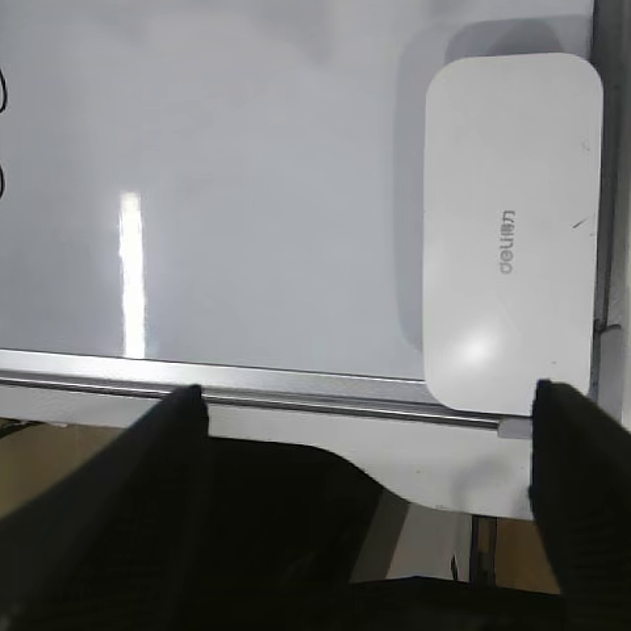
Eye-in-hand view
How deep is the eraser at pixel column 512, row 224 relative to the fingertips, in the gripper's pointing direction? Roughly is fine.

122 mm

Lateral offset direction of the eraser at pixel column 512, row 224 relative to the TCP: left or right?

right

